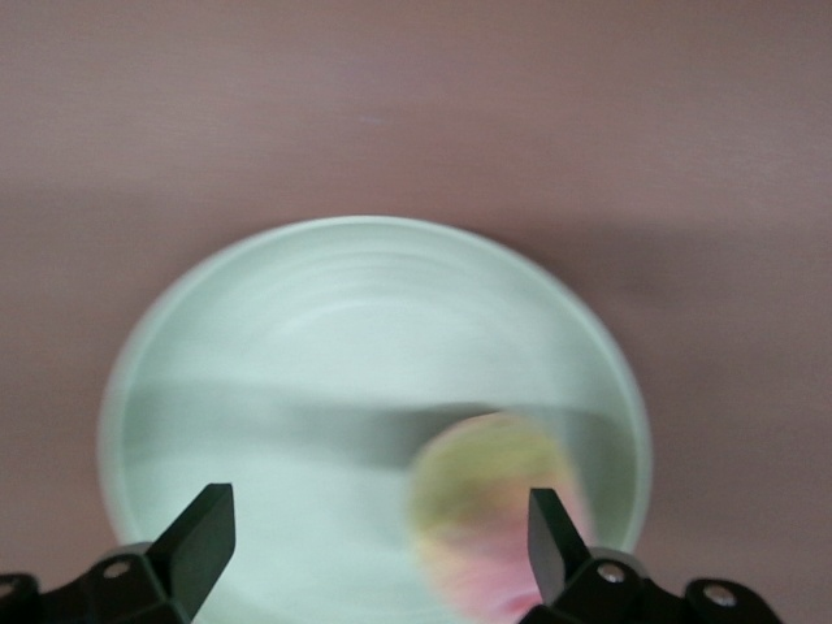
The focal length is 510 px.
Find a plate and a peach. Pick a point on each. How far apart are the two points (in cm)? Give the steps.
Plate: pixel (326, 326), depth ~ 21.6 cm
Peach: pixel (501, 514), depth ~ 17.3 cm
Offset across the image ~ 9.3 cm
Depth offset = 21.6 - 17.3 = 4.3 cm
Distance = sqrt(offset across the image**2 + depth offset**2) = sqrt(9.3**2 + 4.3**2) = 10.2 cm
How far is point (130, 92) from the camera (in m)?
0.201
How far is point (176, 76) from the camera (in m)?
0.198
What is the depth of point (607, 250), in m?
0.210
